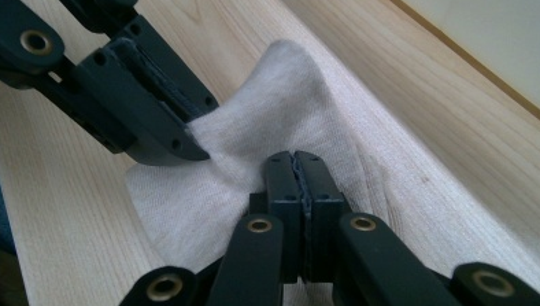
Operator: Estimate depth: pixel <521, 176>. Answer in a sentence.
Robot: The photo places pixel <521, 176> at a depth of 11.5 centimeters.
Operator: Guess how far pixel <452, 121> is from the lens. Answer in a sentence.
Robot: Pixel <452, 121> sits 12.7 centimeters from the camera.
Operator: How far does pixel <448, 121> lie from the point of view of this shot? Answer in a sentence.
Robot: Seen from the camera, pixel <448, 121> lies at a depth of 12.7 centimeters.
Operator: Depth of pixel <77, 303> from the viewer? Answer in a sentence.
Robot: Measured from the camera, pixel <77, 303> is 11.5 centimeters away.
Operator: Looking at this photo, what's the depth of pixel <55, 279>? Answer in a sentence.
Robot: Pixel <55, 279> sits 12.0 centimeters from the camera.
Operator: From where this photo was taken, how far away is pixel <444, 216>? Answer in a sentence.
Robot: From the viewpoint of this photo, pixel <444, 216> is 11.3 centimeters away.
